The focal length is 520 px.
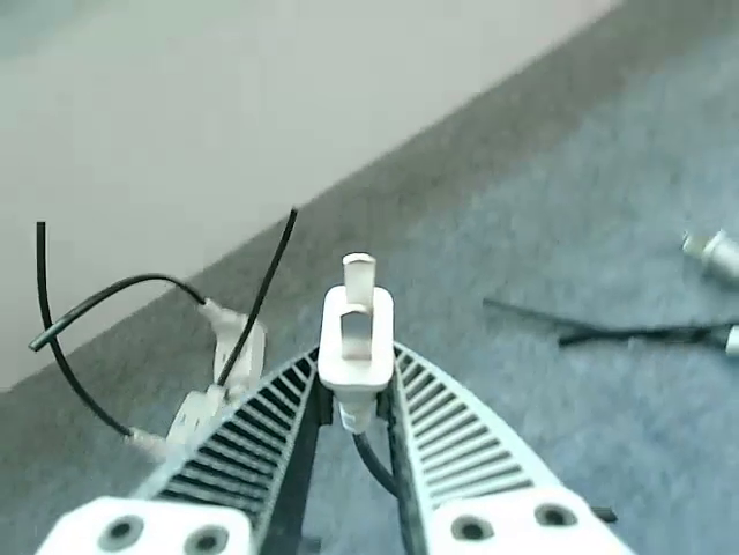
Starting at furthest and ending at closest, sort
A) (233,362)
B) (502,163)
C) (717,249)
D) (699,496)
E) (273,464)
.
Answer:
1. (502,163)
2. (233,362)
3. (717,249)
4. (699,496)
5. (273,464)

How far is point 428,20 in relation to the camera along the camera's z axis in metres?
0.426

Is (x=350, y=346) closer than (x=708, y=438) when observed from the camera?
Yes

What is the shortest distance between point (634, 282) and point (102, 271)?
1.273 ft

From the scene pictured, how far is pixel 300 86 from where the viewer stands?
40.7 centimetres

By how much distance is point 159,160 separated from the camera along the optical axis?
1.272 feet

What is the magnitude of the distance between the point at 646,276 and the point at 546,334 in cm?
7.0

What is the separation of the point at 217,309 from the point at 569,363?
0.735 feet

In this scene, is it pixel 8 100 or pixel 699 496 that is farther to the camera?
pixel 8 100

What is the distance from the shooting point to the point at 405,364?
4.62 inches

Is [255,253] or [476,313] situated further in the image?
[255,253]

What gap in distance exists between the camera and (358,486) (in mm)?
293

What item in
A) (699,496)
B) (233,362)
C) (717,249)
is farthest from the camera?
(233,362)

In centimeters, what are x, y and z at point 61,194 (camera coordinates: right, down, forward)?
(-21.7, -5.8, 36.9)

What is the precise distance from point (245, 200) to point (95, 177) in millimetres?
113

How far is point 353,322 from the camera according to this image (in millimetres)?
103

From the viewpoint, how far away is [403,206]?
1.406 feet

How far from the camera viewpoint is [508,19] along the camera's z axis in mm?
463

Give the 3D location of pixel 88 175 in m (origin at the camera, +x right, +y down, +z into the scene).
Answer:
(-0.198, -0.072, 0.370)

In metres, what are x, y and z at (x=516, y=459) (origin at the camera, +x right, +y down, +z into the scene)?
(0.024, 0.029, 0.084)

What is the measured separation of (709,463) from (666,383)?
4.3cm

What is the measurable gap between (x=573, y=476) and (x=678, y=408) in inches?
2.53

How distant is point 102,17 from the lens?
0.316 m
